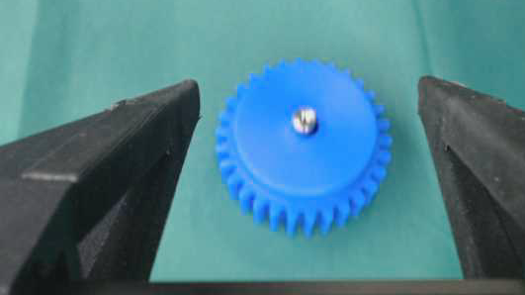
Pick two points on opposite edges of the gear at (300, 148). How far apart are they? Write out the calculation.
True size ≈ 8.6 cm
Opposite edges: (252, 211), (353, 79)
Size in the image = √((353 − 252)² + (211 − 79)²) = 166 px
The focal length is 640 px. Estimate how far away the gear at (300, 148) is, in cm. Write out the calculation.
Depth = focal length × true size ÷ size in the image = 640 × 8.6 ÷ 166 = 33.2 cm
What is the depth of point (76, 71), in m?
0.374
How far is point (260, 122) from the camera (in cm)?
32.6
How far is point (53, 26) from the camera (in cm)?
38.8
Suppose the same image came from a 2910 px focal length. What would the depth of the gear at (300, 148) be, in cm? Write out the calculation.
Depth = focal length × true size ÷ size in the image = 2910 × 8.6 ÷ 166 = 150.8 cm
